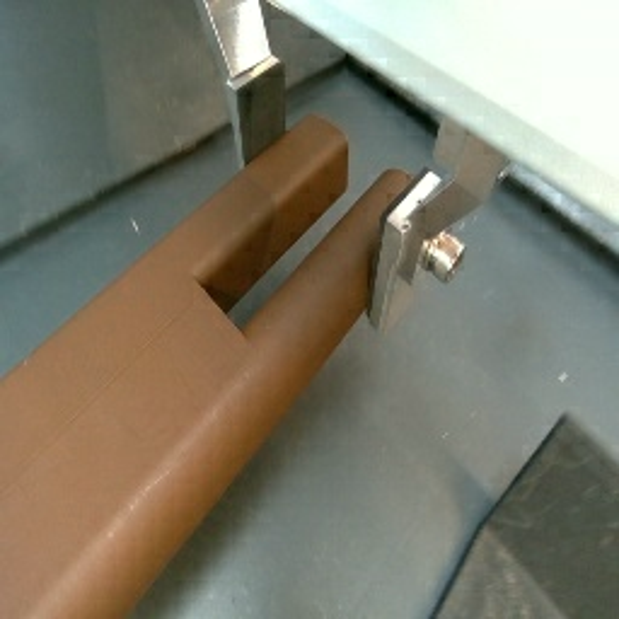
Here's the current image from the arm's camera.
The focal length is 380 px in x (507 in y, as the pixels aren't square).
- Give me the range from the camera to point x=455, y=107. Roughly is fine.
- 3 inches
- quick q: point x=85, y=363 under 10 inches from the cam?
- yes
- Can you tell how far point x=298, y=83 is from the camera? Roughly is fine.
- 10 inches
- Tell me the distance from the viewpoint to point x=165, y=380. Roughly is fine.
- 4 inches
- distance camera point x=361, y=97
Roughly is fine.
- 11 inches
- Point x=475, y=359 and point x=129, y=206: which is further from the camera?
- point x=129, y=206
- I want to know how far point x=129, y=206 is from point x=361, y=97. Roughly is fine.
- 7 inches
